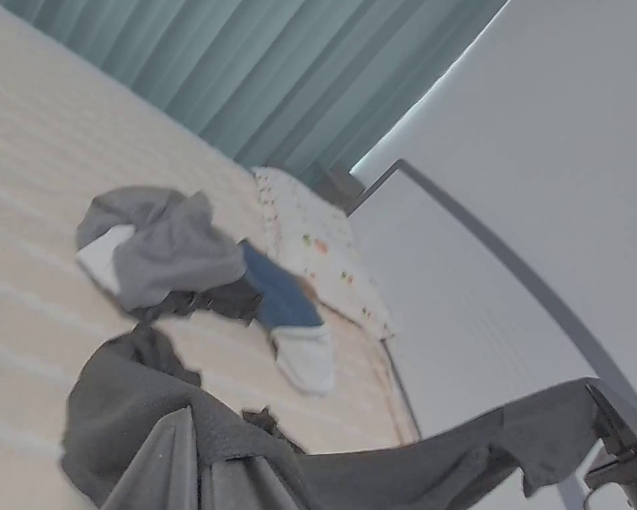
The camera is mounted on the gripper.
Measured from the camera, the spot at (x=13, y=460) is 7.1 inches away.
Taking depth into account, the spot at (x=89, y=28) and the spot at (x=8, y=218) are 53.1 inches apart.
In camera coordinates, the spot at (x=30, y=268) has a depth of 12.0 inches.
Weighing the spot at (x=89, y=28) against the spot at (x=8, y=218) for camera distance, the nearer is the spot at (x=8, y=218).
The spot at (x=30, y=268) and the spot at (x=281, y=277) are 16.1 inches apart.
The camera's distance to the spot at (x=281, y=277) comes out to 24.3 inches.
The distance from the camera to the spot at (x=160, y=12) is 45.4 inches.
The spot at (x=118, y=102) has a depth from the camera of 34.5 inches.
